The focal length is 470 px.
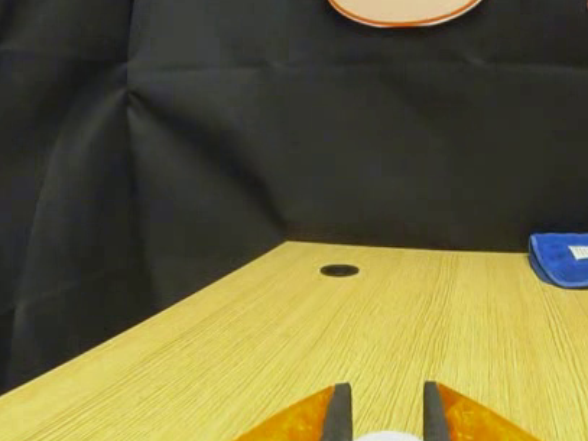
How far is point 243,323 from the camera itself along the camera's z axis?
18.16 inches

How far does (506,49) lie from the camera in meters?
0.570

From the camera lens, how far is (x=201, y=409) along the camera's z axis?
0.299m

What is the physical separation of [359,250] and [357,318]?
0.898 feet

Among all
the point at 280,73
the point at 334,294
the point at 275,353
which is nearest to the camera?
the point at 275,353

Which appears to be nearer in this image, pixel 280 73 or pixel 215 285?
pixel 215 285

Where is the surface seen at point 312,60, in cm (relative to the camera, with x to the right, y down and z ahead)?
(2.3, -28.6, 69.0)

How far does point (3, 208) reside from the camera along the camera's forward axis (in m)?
0.488

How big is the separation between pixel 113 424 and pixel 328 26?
0.659 meters

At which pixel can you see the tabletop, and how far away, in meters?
[382, 331], 0.443 meters

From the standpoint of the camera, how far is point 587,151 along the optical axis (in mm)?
566

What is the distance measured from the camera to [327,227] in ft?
2.532

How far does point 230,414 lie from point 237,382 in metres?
0.046

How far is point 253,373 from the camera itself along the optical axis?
35.5 cm

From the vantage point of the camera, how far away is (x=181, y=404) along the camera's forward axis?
0.306 metres

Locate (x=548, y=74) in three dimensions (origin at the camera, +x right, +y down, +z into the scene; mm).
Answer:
(356, -238, 556)

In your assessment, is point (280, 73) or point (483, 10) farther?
point (280, 73)

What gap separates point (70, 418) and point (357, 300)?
358mm
